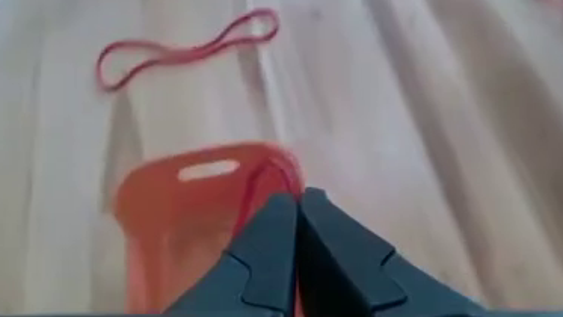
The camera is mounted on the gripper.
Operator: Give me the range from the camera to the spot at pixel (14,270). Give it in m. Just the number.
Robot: 0.307
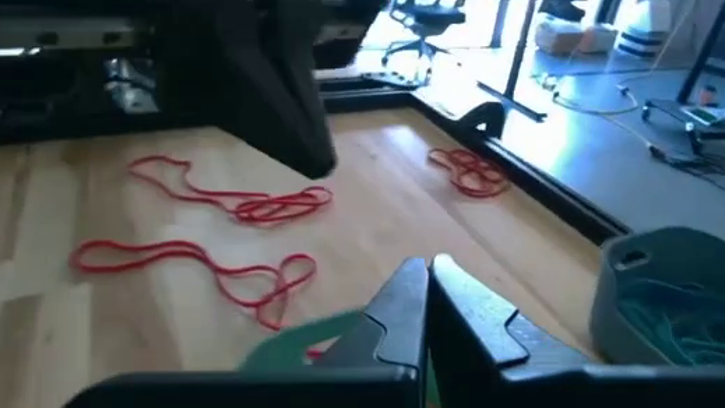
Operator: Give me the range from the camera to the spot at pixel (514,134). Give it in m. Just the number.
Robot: 2.766
